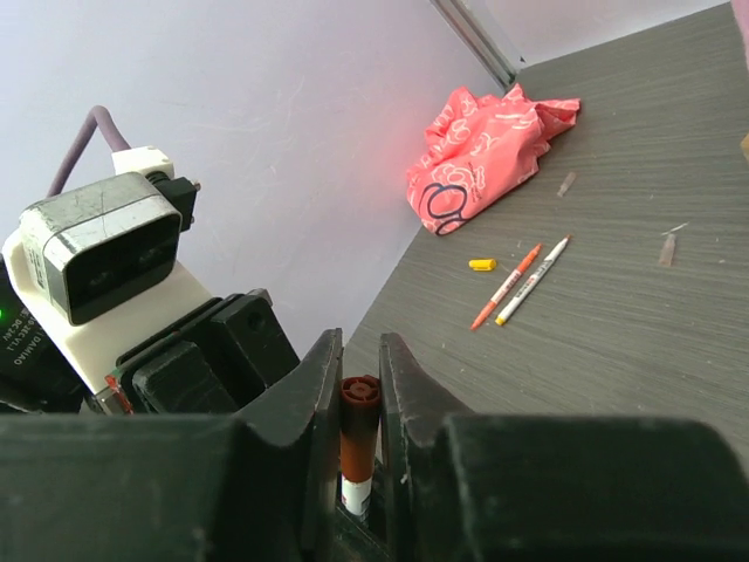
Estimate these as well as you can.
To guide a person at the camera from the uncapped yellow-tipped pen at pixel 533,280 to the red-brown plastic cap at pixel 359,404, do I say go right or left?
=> left
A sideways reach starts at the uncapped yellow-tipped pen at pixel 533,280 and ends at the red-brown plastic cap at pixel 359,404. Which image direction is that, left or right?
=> left
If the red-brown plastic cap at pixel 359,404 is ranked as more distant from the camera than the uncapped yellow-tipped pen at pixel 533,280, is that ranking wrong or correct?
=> wrong
